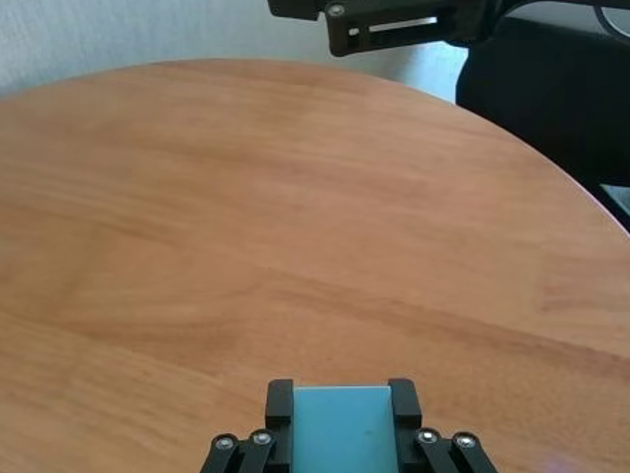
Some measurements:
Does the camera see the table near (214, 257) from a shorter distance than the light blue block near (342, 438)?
no
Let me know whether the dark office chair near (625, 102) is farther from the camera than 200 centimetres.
no
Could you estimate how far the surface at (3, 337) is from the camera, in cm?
30.1 centimetres
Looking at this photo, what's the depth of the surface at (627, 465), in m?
0.243 metres
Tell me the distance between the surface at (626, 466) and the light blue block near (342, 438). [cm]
16.3 centimetres
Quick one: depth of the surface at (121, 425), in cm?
26.2 centimetres
